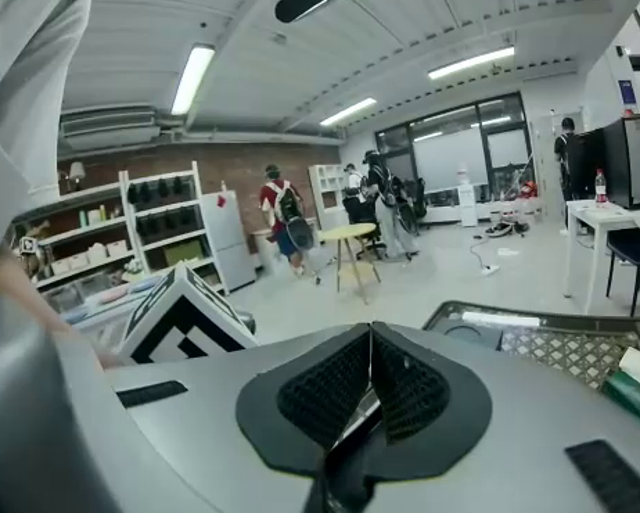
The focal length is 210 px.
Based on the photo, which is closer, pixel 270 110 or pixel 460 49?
pixel 460 49

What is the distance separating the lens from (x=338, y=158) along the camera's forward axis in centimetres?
510.3

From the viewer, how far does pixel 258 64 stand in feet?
6.30

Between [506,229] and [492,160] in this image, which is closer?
[506,229]

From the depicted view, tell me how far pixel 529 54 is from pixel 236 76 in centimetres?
437.4

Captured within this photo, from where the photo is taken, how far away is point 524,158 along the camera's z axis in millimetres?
2427

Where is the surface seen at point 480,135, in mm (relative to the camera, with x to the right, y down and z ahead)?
(3078, -2341, 2877)

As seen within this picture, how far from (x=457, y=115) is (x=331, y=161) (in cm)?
319.9

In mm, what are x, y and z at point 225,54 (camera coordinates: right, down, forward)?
(-1052, -1863, 1457)

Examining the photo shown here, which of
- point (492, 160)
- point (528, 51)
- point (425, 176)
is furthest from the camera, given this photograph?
point (425, 176)

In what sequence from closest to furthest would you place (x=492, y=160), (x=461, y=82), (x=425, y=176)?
(x=461, y=82) → (x=492, y=160) → (x=425, y=176)

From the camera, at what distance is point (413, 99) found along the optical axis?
10.828 ft

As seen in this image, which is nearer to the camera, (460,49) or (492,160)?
(460,49)

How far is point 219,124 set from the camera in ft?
10.70

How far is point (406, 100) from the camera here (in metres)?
3.33

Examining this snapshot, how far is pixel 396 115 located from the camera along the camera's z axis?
3.80 m

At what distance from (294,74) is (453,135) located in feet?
10.96

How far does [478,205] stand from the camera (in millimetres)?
3264

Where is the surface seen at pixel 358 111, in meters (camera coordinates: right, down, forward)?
(0.703, -3.087, 3.764)

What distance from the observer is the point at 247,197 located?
3.85 m

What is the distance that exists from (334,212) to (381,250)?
70.58 inches

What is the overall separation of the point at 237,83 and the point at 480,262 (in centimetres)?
385.2

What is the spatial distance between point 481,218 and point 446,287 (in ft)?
8.66
